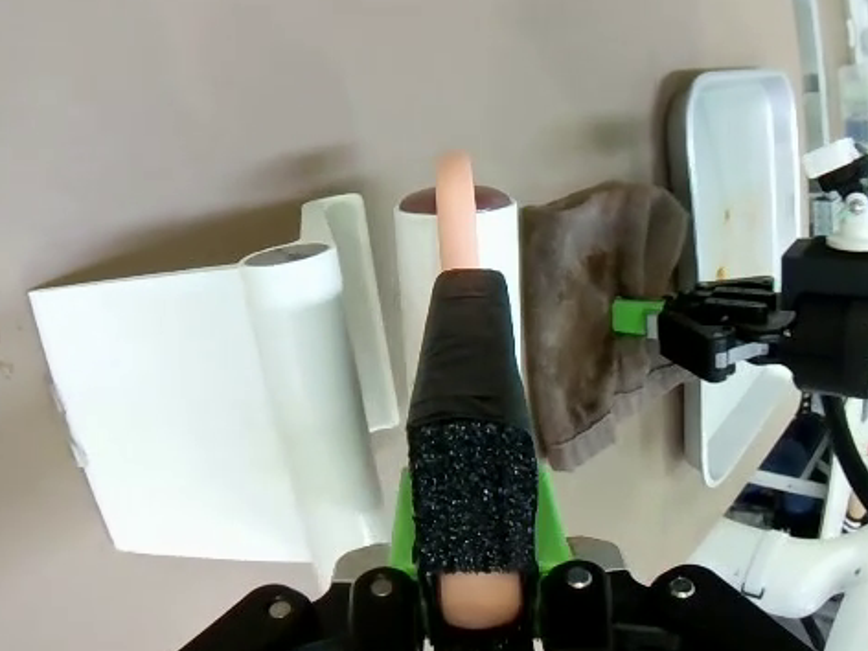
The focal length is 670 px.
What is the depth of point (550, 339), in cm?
37.2
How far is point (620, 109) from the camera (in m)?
0.42
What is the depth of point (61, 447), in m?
0.21
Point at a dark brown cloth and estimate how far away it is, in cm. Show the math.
Location: (607, 243)
Opposite edges: (603, 185), (610, 442)
Span in the image = sqrt((610 - 603)^2 + (442 - 185)^2) = 257 px
Physical span ≈ 16.8 cm
Depth = focal length * physical span / span in the image = 670 * 16.8 / 257 = 43.8 cm
